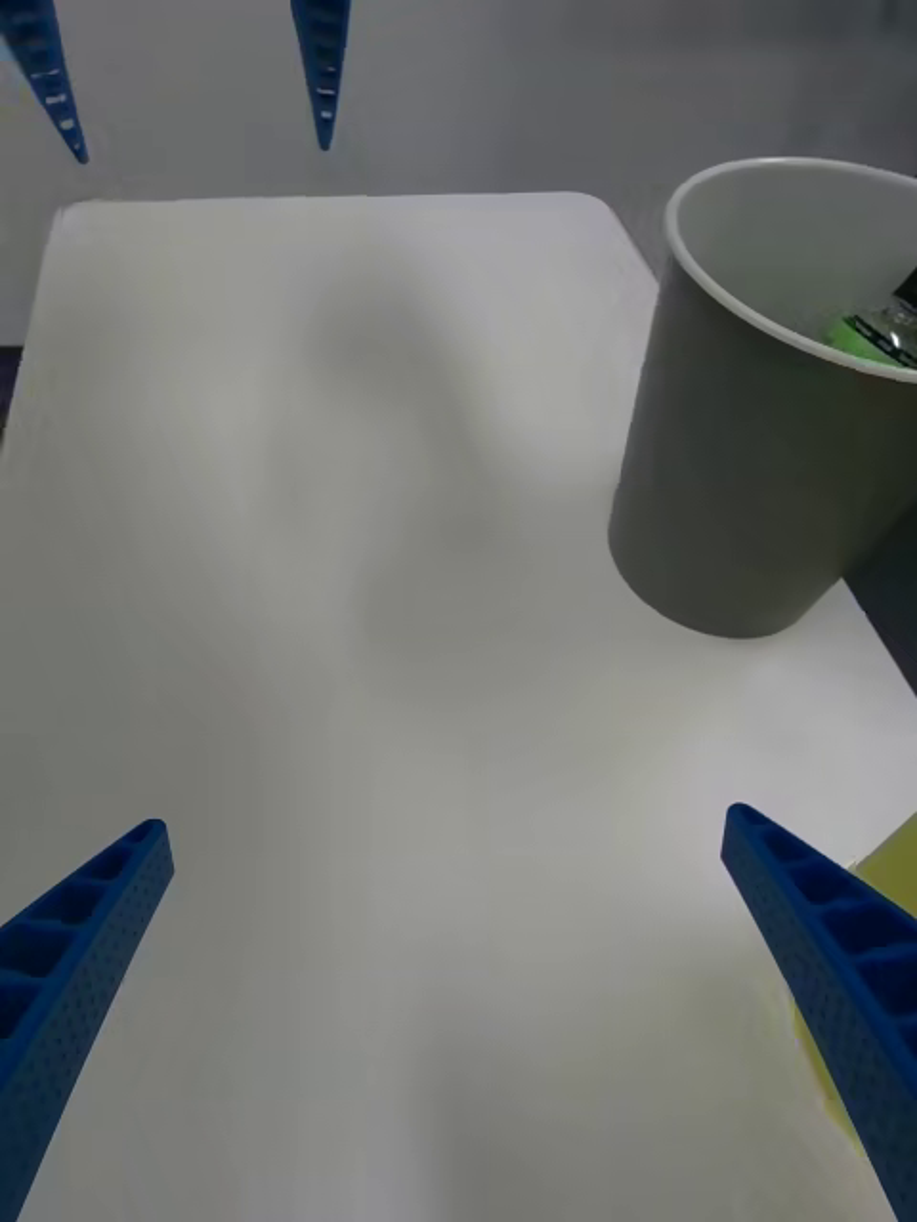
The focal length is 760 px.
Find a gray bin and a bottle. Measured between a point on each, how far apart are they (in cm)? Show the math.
Gray bin: pixel (736, 499), depth ≈ 40.6 cm
Bottle: pixel (870, 329), depth ≈ 43.5 cm
Gap in the image plane ≈ 13.9 cm
Depth gap = 43.5 − 40.6 = 2.9 cm
Straight-line distance = √(gap in the image plane² + depth gap²) = √(13.9² + 2.9²) = 14.2 cm
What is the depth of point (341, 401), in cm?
62.2
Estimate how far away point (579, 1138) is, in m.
0.335
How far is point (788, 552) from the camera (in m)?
0.424
